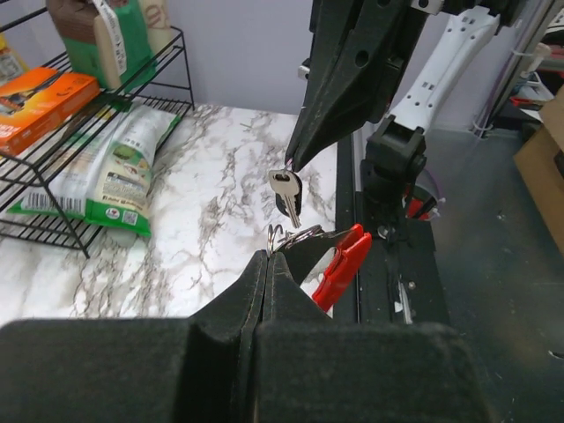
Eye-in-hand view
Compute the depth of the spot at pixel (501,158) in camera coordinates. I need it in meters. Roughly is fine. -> 0.74m
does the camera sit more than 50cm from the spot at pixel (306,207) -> yep
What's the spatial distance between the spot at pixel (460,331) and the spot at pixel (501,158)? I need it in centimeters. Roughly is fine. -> 46cm
